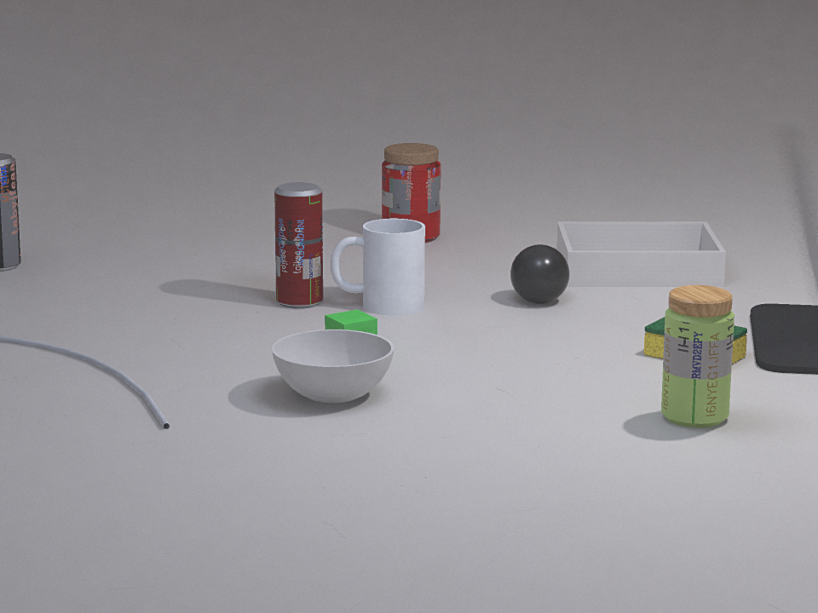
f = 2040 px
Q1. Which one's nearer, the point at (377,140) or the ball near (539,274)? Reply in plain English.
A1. The ball near (539,274) is closer to the camera.

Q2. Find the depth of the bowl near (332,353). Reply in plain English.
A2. The depth is 6.7 feet.

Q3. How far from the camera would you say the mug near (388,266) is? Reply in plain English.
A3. 7.3 feet or so.

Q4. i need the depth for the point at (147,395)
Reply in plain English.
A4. Around 6.5 feet.

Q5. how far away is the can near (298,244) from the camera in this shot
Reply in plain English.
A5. 7.4 feet from the camera.

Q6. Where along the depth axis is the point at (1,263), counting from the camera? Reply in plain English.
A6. Roughly 7.9 feet.

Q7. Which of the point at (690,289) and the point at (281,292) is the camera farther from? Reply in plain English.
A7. I'd go with the point at (281,292).

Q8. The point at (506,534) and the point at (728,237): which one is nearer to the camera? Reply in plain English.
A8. The point at (506,534) sits closer.

